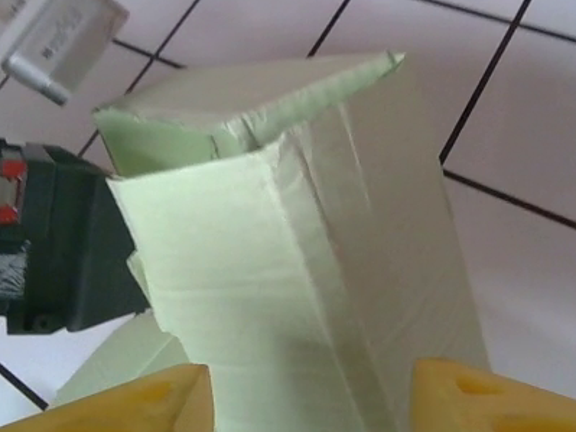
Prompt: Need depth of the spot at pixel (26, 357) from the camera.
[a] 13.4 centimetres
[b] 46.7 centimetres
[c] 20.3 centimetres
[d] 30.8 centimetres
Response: d

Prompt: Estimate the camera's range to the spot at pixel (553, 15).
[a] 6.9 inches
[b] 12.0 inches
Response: b

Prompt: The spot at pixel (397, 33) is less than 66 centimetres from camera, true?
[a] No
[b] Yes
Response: b

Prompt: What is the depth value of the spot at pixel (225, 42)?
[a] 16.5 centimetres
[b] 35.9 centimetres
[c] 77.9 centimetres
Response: b

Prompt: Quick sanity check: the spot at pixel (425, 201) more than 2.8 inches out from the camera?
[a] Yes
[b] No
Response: a

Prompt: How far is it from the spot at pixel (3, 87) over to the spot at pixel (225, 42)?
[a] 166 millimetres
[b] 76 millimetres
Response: a

